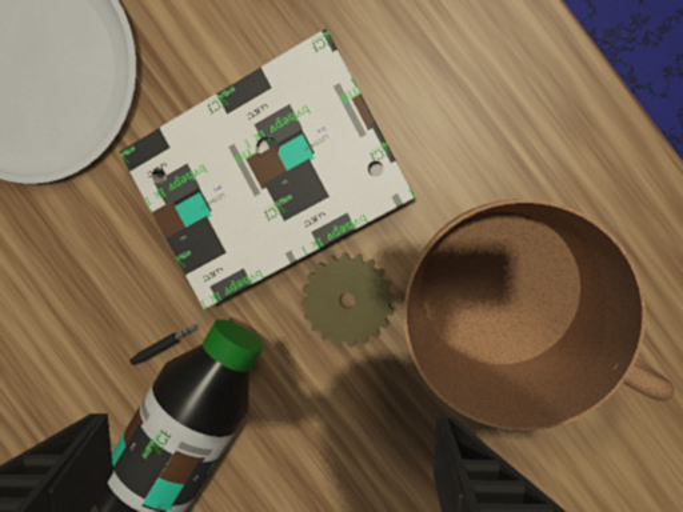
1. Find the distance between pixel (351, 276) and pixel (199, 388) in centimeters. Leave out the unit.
9.9
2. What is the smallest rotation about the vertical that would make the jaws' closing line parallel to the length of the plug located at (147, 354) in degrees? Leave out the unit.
30
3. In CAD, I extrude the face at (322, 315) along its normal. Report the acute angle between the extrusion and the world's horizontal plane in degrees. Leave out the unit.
90
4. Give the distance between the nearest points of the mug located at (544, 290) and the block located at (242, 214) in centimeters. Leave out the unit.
2.1
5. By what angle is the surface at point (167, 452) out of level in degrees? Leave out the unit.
8
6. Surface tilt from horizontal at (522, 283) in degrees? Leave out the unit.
0
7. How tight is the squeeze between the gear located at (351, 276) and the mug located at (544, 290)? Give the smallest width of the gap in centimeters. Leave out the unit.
1.3
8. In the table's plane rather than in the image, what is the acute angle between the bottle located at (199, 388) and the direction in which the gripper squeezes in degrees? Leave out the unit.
59
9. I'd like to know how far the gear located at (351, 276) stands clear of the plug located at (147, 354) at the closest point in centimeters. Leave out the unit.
6.5
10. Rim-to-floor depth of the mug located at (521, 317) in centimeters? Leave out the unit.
7.7
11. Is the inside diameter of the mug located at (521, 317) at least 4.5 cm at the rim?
yes
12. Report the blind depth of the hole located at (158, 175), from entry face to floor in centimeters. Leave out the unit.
1.6
